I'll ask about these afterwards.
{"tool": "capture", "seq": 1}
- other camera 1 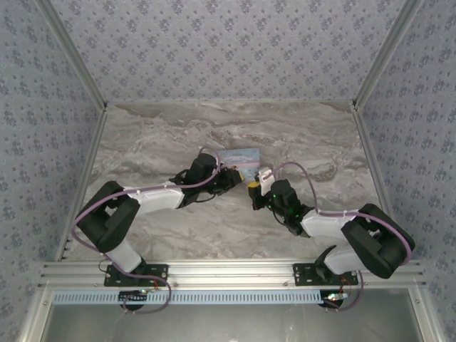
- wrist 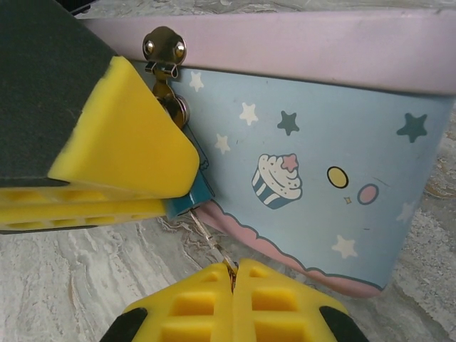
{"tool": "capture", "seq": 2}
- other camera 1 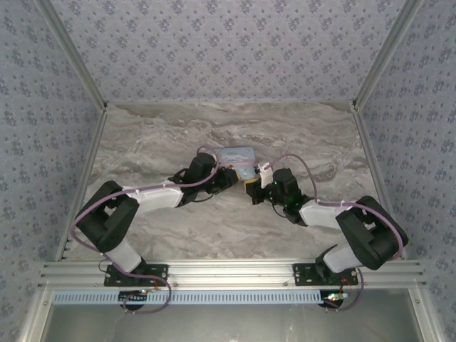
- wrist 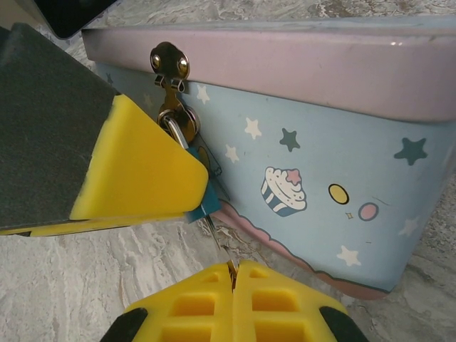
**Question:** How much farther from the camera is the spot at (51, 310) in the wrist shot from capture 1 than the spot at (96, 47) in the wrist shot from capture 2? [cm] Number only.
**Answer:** 4.7

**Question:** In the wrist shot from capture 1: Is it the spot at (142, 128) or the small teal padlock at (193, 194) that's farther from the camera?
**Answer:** small teal padlock at (193, 194)

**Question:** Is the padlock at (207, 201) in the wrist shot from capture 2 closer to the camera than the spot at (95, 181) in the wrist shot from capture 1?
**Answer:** no

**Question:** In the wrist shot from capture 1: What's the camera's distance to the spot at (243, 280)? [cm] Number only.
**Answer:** 7.8

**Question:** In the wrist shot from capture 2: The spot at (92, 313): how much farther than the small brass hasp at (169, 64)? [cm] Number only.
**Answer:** 10.0

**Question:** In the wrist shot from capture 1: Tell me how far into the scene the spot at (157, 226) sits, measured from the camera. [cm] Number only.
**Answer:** 20.5

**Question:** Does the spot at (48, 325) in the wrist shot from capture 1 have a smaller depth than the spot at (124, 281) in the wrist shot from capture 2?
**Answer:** yes

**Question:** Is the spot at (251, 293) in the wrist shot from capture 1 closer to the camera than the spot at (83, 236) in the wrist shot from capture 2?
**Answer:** yes

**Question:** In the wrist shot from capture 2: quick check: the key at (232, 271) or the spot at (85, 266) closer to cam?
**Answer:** key at (232, 271)

